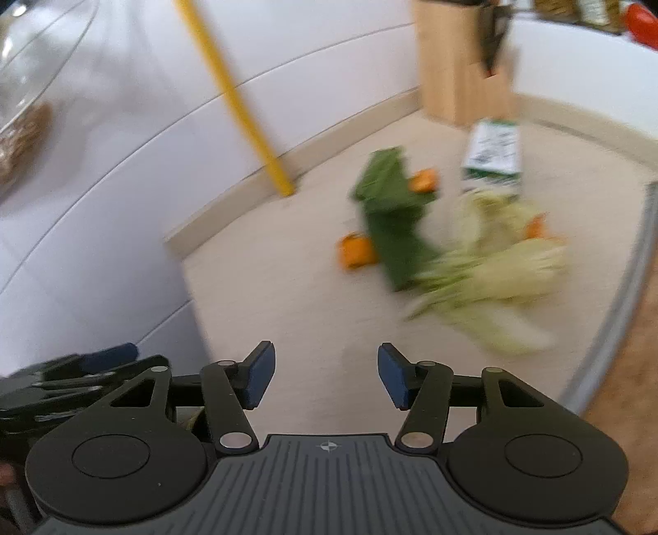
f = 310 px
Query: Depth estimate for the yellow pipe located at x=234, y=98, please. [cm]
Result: approximately 35.0 centimeters
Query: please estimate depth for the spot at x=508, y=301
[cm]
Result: approximately 21.5 centimeters
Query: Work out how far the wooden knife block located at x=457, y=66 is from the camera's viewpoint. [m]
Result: approximately 0.314 meters
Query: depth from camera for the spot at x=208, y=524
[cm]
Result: approximately 3.4 centimeters
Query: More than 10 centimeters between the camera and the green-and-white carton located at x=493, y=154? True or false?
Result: true
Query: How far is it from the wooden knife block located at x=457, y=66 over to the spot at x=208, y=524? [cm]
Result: approximately 47.2 centimeters
